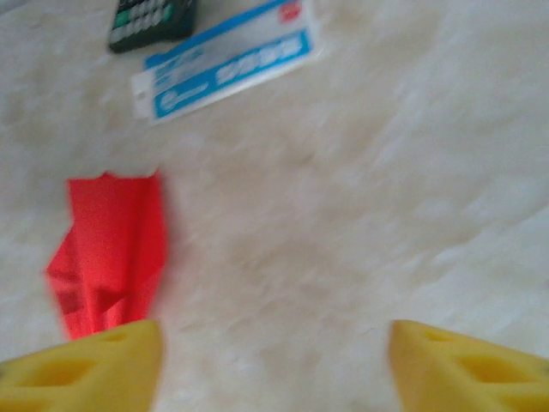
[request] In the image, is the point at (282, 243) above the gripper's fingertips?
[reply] Yes.
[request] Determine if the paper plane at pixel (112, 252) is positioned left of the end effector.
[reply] Yes.
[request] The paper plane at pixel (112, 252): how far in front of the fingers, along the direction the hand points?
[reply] 15.5 centimetres.
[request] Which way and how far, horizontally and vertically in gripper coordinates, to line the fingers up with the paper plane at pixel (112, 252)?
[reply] Left 12.7 centimetres, down 7.3 centimetres.
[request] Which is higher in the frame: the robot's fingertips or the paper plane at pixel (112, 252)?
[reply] The paper plane at pixel (112, 252).
